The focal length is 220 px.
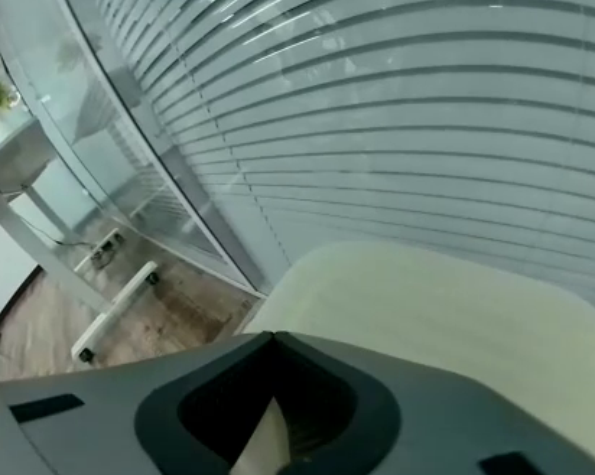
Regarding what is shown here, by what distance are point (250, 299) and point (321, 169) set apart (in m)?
0.58

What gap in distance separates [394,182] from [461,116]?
8.2cm

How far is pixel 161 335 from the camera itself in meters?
0.70

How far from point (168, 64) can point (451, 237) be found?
0.40 m

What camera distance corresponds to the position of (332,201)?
25.1cm

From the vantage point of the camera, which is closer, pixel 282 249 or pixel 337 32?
pixel 337 32

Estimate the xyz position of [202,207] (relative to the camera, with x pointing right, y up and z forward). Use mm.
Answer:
(-193, 60, 418)

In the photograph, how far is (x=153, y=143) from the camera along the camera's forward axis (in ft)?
1.04

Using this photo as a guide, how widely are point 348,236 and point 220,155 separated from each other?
0.22m

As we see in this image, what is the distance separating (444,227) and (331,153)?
0.442 feet

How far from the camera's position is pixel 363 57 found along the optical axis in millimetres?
126

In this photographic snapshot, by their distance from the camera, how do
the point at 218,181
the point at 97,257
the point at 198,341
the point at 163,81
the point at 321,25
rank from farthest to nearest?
the point at 97,257
the point at 198,341
the point at 218,181
the point at 163,81
the point at 321,25

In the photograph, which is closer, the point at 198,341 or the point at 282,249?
the point at 282,249

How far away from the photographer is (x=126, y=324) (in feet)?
2.59

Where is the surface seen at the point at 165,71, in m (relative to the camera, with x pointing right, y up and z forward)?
(-0.178, 0.223, 0.216)

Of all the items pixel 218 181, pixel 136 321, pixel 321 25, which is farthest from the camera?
pixel 136 321

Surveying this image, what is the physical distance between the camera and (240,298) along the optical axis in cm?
72.4

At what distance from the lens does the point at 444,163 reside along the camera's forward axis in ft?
0.51

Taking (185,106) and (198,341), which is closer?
(185,106)

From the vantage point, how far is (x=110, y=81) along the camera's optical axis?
227 mm

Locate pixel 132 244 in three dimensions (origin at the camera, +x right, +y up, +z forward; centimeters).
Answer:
(-118.2, -7.2, 133.0)

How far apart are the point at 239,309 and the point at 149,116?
60.5 centimetres

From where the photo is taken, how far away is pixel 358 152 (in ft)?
0.62
